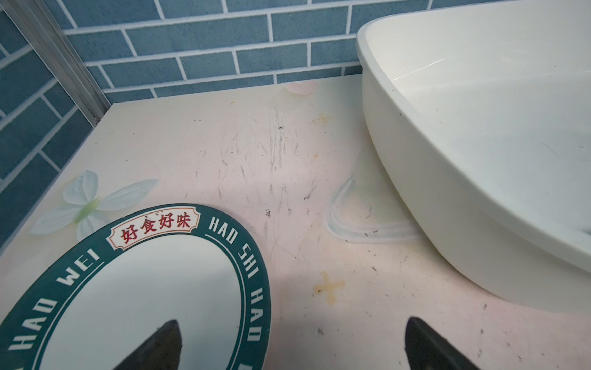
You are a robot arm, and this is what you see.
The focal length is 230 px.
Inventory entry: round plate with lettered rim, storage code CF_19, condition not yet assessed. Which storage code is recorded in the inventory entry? CF_19
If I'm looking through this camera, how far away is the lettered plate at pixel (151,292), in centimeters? 16.9
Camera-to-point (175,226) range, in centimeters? 20.2
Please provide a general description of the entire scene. A round plate with a green, lettered rim lies on a pale, worn surface decorated with faded floral motifs, and a large white basin-like container stands to the right. Behind them is a wall with a blue brick or tile pattern and pale joints. Two dark gripper tips are visible at the lower edge of the view.
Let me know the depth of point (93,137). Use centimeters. 32.4
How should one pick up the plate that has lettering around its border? Grip it gently by the rim.
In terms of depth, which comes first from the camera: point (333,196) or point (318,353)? point (318,353)
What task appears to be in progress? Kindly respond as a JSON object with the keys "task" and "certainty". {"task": "possibly picking up the plate or moving it to the white container", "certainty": "low"}
